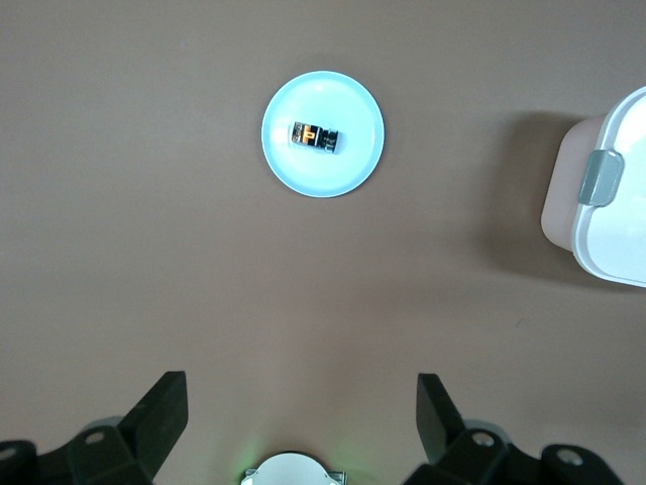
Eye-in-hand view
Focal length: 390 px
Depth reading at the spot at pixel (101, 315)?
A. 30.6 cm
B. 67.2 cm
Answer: B
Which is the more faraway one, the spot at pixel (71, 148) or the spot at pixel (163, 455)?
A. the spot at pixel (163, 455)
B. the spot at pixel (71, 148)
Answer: B
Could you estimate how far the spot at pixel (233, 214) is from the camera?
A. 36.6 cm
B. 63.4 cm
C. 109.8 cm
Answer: B
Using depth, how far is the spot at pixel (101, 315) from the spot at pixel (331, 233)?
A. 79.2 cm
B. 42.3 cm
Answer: B
